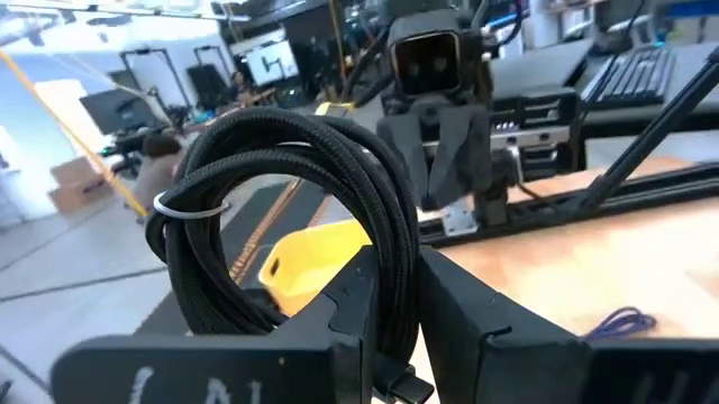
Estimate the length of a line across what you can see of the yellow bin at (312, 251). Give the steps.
True size ≈ 17.1 cm
Edge pixels: (271, 293), (348, 220)
Size in the image = √((348 − 271)² + (293 − 220)²) = 106 px
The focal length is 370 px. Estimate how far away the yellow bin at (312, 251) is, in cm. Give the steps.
Depth = focal length × true size / size in the image = 370 × 17.1 / 106 = 59.7 cm
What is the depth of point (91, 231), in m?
4.446
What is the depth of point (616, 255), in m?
0.478
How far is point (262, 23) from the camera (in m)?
5.295
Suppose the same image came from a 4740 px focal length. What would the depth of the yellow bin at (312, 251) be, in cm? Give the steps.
Depth = focal length × true size / size in the image = 4740 × 17.1 / 106 = 764.7 cm
